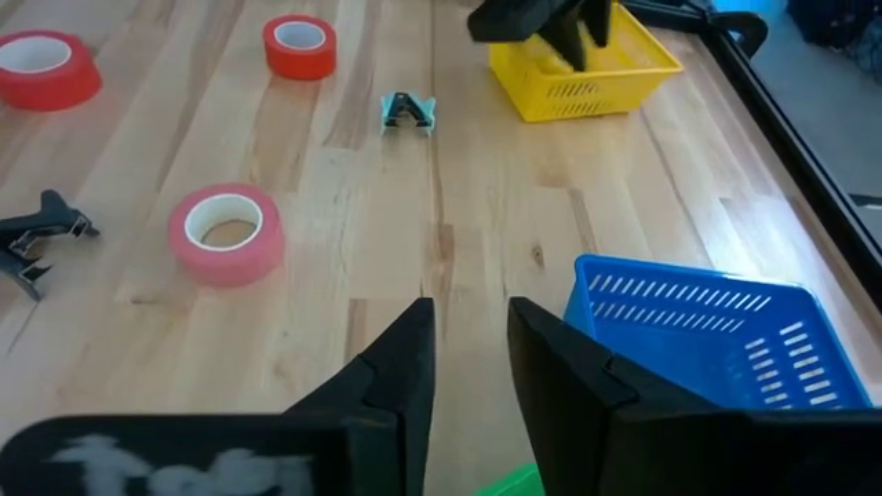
Prompt: How far forward of the tool tip is the pink roll @ (222, 266), along the tool axis? A rough figure will do.
Response: 5 inches.

Prompt: Operator question: is the pink roll @ (222, 266) to the gripper's left in this view?
Response: Yes.

